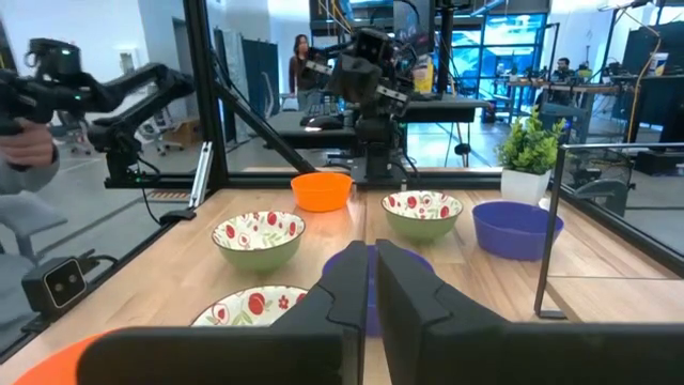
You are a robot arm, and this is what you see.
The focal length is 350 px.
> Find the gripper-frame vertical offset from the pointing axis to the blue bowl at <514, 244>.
16.4 cm down
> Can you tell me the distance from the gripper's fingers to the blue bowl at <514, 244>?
40.9 cm
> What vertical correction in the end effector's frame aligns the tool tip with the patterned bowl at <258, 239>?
17.4 cm down
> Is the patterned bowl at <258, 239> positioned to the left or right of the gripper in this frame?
Left
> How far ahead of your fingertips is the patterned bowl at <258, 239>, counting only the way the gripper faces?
34.0 cm
